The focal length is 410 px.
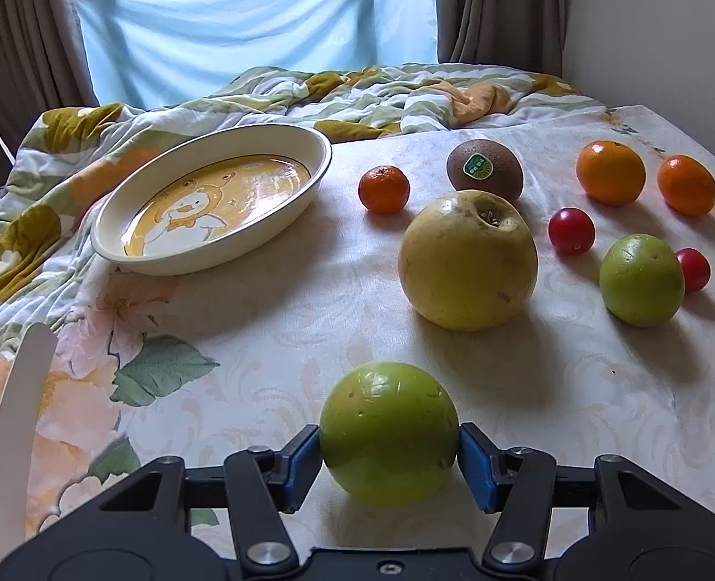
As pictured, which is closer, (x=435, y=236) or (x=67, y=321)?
(x=435, y=236)

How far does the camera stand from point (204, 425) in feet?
0.593

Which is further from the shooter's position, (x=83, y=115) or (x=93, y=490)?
(x=83, y=115)

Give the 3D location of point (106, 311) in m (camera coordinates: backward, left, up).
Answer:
(-0.246, 0.173, -0.009)

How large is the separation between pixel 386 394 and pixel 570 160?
1.032 feet

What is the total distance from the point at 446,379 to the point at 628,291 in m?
0.105

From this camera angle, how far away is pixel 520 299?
0.179 m

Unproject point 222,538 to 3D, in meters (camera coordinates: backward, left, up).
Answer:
(-0.140, 0.058, -0.099)

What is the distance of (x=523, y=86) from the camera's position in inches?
37.30

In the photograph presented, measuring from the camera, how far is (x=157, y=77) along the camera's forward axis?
1267 mm

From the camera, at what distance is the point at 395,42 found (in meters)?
1.365

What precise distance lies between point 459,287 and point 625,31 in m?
1.226

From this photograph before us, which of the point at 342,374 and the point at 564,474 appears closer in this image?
the point at 564,474

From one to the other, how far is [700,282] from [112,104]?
3.801 ft

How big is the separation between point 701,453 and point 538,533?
15.0cm

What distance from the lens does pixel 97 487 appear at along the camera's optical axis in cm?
15.9

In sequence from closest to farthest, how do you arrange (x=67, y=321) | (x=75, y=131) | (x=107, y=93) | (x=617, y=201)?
1. (x=67, y=321)
2. (x=617, y=201)
3. (x=75, y=131)
4. (x=107, y=93)

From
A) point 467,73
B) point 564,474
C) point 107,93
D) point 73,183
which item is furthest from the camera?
point 107,93

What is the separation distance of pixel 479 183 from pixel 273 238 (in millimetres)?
141

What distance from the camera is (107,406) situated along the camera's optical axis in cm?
19.3

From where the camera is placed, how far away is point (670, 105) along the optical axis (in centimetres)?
76.4

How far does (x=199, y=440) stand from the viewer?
0.175 m

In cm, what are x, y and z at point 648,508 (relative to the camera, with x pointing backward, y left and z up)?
(-6.7, -6.6, -4.8)
